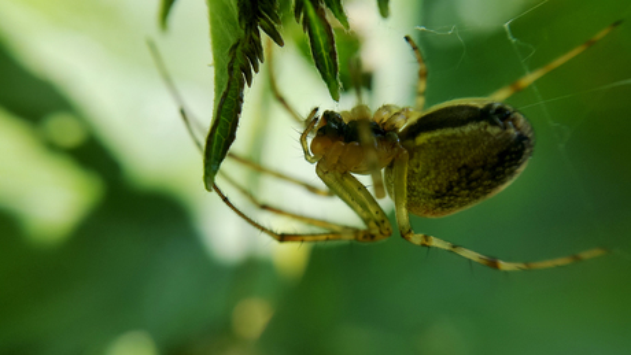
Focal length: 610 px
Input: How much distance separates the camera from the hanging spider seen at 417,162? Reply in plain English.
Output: The range from the camera to the hanging spider seen at 417,162 is 1.9 cm.
